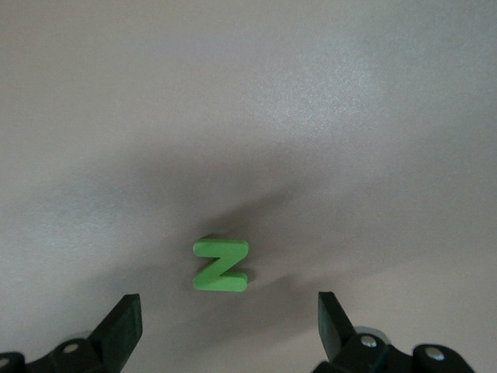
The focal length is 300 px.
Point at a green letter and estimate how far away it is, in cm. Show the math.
Location: (213, 277)
Endpoints: (219, 290), (221, 239)
Size in the image = √((221 − 219)² + (290 − 239)²) = 51 px
True size ≈ 3.0 cm
Distance = focal length × true size ÷ size in the image = 300 × 3.0 ÷ 51 = 17.6 cm
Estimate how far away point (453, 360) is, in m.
0.092
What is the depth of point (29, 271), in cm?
19.0
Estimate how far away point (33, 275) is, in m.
0.191
